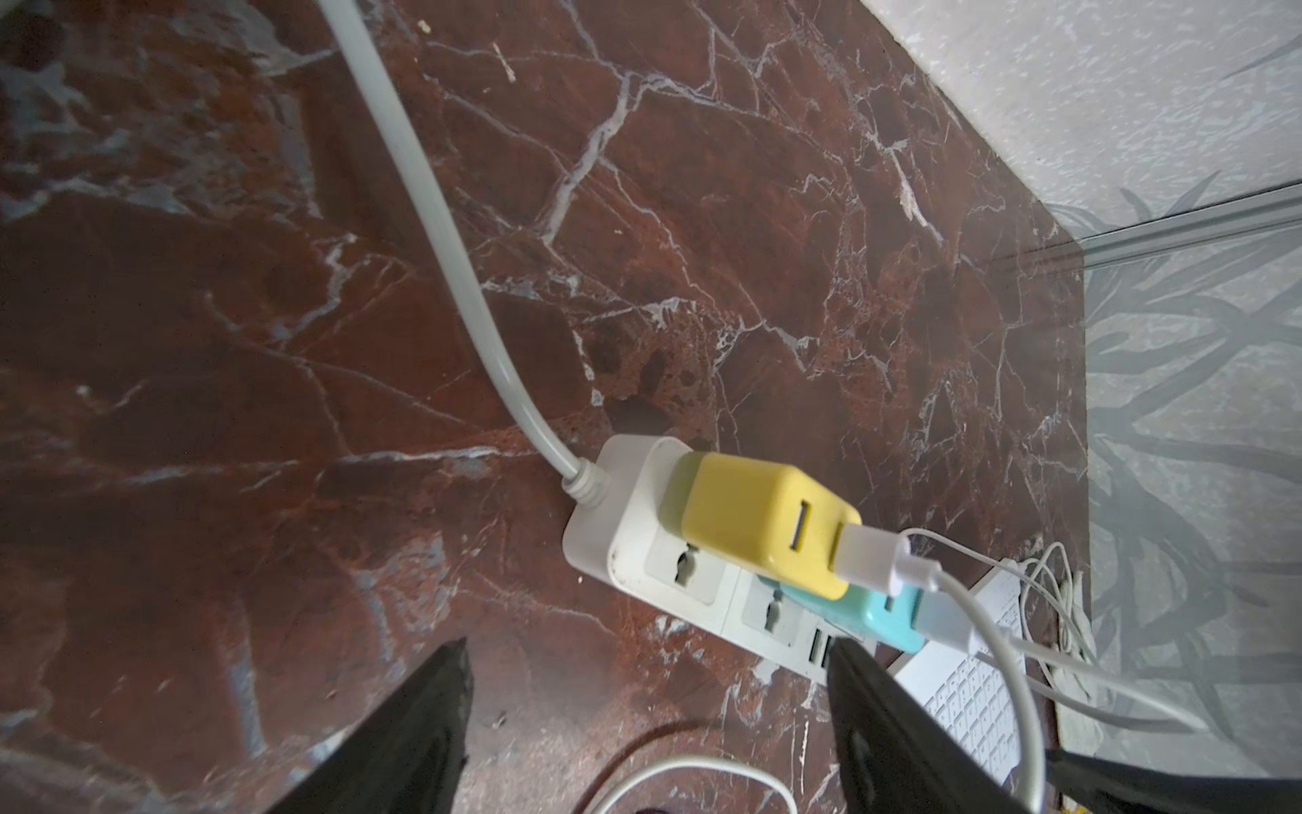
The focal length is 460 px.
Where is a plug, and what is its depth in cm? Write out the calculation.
Position in the image: (761, 515)
Opposite edges: (689, 490), (837, 542)
Size in the image = √((837 − 689)² + (542 − 490)²) = 157 px
True size ≈ 4.3 cm
Depth = focal length × true size / size in the image = 460 × 4.3 / 157 = 12.6 cm
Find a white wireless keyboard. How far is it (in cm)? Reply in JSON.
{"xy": [956, 685], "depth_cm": 32.0}
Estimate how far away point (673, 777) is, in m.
0.183
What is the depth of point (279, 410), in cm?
11.8
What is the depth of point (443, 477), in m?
0.140
